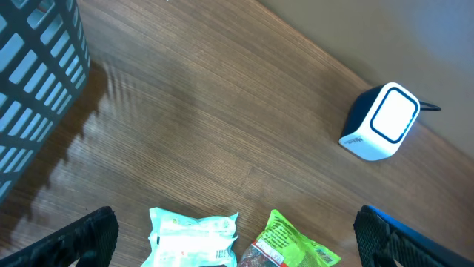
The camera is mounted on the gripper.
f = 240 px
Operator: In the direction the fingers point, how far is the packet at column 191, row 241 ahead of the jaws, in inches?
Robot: The gripper's remaining advance to be level with the packet at column 191, row 241 is 5.8 inches.
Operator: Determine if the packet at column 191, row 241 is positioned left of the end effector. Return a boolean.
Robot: true
